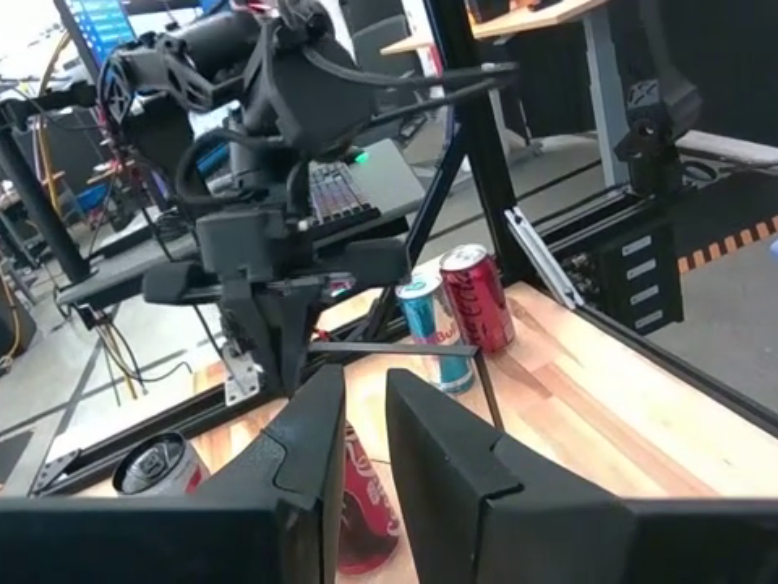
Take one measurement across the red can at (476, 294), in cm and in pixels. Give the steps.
Real size ≈ 13.1 cm
Endpoints: (462, 245), (493, 353)
Size in pixels = √((493 − 462)² + (353 − 245)²) = 112 px
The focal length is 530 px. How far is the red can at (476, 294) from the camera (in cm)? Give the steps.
Depth = focal length × real size ÷ size in pixels = 530 × 13.1 ÷ 112 = 62.0 cm
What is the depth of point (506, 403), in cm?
54.8
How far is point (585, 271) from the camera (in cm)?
74.4
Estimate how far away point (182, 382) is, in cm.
84.7
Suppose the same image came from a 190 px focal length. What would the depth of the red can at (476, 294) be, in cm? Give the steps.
Depth = focal length × real size ÷ size in pixels = 190 × 13.1 ÷ 112 = 22.2 cm
